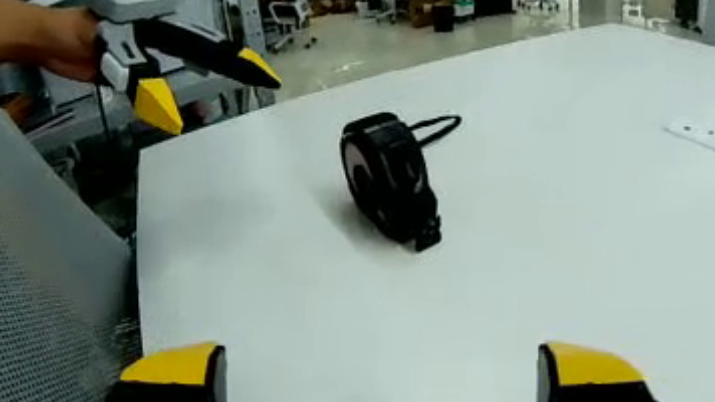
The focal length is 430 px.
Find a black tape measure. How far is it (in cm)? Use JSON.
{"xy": [384, 163], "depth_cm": 30.3}
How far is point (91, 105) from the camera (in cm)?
98.6
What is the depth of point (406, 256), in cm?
30.9
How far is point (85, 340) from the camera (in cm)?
21.3
